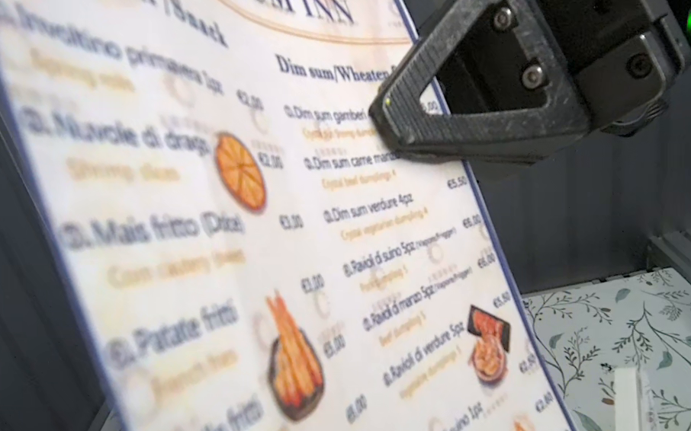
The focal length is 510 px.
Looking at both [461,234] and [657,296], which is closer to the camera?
[461,234]

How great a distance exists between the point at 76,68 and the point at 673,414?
1.713 ft

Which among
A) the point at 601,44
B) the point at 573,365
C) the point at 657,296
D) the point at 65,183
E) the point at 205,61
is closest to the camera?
the point at 65,183

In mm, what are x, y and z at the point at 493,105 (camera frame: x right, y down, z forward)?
(56, -39, 192)

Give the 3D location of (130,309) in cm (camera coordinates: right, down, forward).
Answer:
(-2.8, 1.2, 6.8)

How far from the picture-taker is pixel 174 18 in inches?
3.73

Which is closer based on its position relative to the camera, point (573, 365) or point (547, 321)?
point (573, 365)

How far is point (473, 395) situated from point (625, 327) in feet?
1.597

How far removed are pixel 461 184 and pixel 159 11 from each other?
4.20 inches

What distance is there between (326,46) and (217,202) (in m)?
0.070

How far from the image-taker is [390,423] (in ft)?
0.370

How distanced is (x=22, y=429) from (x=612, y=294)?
662 mm

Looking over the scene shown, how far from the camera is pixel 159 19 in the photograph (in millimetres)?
91

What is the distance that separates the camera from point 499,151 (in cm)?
17.3

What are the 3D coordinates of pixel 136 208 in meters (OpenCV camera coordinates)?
(-0.029, -0.001, 0.074)

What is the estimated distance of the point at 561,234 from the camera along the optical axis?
663 millimetres

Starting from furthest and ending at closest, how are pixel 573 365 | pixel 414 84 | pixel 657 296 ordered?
pixel 657 296
pixel 573 365
pixel 414 84

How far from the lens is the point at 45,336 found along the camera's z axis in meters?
0.600

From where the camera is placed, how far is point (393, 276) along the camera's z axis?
134 millimetres

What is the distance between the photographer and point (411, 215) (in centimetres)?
14.7

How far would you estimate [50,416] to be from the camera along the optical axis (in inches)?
22.89

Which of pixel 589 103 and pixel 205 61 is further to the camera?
pixel 589 103

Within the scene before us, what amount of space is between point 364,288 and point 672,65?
135 millimetres
